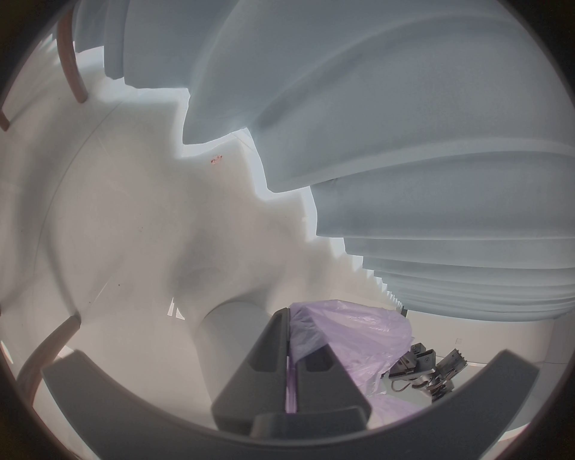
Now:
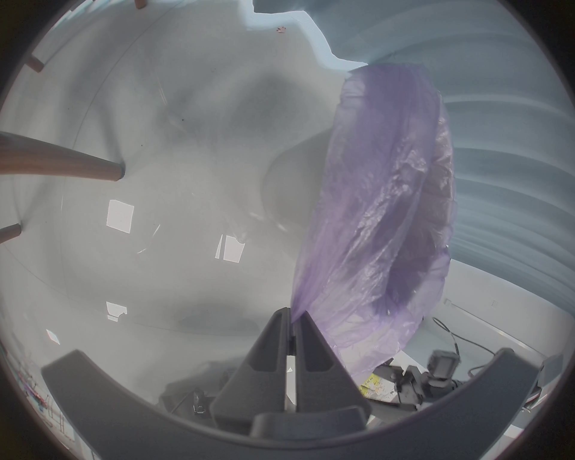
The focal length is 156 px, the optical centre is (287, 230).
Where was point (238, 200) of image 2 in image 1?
[175, 348]
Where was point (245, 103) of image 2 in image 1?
[173, 267]
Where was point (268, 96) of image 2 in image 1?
[195, 255]
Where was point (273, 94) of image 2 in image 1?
[199, 253]
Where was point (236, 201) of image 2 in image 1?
[174, 348]
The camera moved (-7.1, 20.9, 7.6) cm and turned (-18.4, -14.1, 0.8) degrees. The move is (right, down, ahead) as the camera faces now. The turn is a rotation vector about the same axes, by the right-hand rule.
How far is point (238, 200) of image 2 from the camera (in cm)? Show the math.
Same point in image 1: (175, 348)
Lens distortion: too large to triangulate
Estimated depth ~ 27.0 cm
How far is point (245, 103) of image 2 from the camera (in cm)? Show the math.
Same point in image 1: (173, 267)
Lens distortion: too large to triangulate
Estimated depth ~ 22.4 cm
